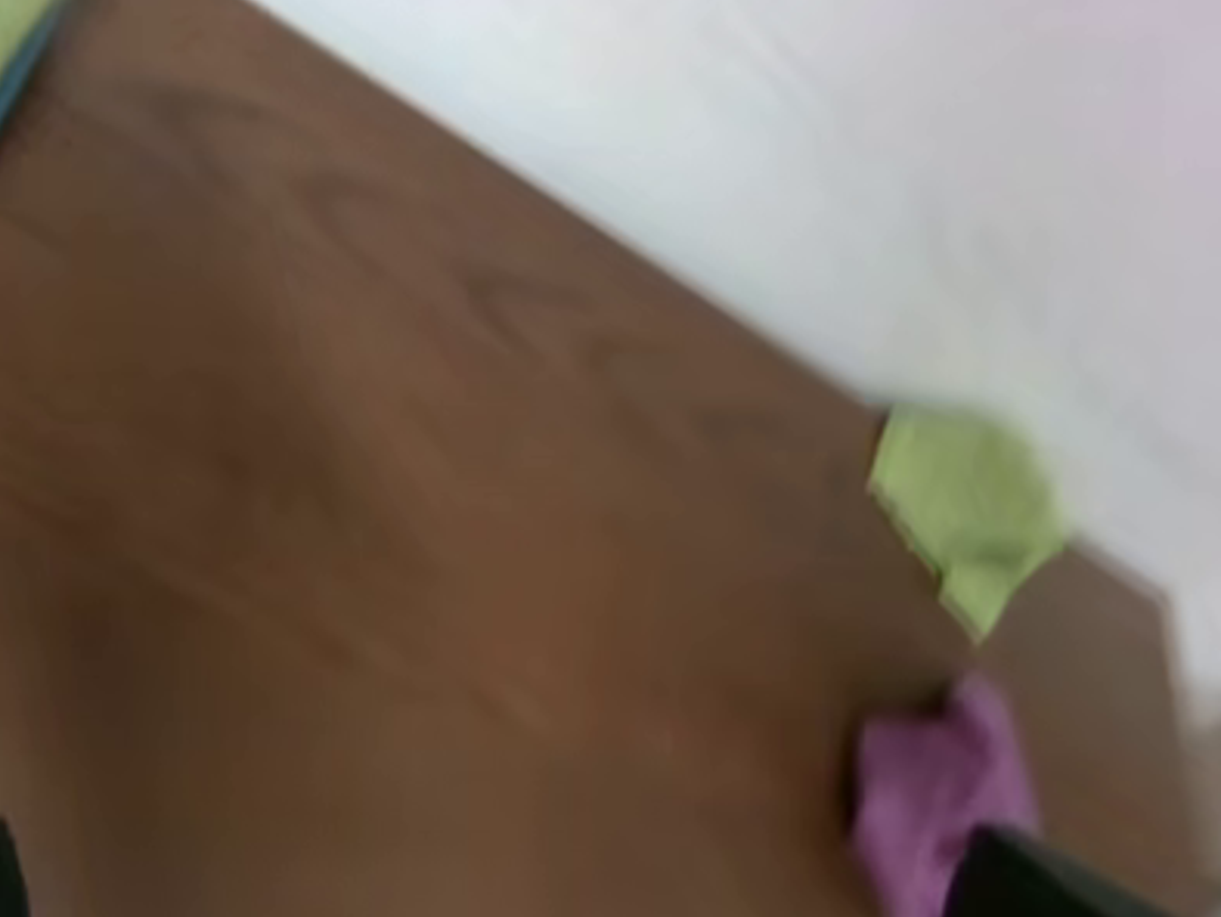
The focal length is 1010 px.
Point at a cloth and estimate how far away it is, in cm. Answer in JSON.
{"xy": [959, 484], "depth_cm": 80.0}
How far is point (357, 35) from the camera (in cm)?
60.2
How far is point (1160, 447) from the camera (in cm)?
83.0
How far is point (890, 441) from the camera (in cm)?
80.5
